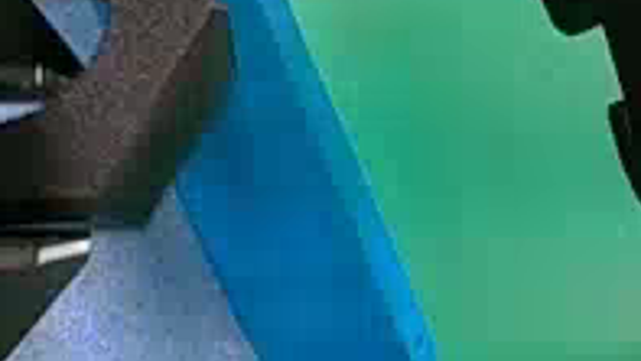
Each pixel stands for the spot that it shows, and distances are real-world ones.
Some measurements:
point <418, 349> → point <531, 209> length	365 millimetres
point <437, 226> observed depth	521 millimetres
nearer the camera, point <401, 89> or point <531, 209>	point <401, 89>
